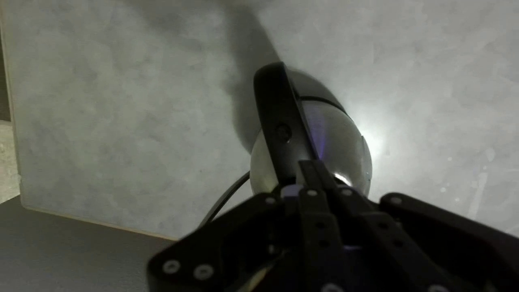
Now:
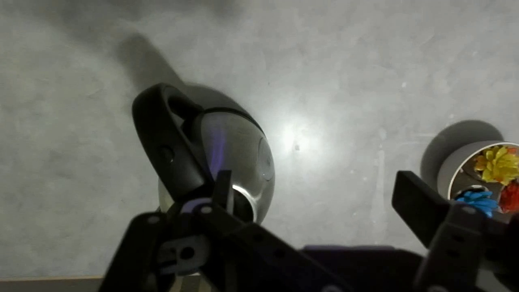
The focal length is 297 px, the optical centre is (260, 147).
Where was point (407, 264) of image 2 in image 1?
on the gripper
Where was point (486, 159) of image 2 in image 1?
out of view
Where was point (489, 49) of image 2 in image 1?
out of view
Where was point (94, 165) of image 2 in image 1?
[183, 133]
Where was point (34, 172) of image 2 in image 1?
[129, 130]
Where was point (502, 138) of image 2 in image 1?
out of view
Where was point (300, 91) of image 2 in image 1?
[404, 93]
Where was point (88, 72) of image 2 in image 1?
[195, 43]
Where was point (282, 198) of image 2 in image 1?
hidden
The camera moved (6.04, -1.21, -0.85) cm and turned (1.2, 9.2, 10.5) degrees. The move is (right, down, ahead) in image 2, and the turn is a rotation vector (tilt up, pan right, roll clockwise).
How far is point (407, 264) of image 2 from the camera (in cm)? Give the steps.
Match in image 1: it moves with the camera, so can't triangulate
Depth ≈ 8.9 cm
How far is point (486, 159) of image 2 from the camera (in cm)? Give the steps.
Match in image 1: out of view, so can't triangulate
Depth ≈ 47.0 cm
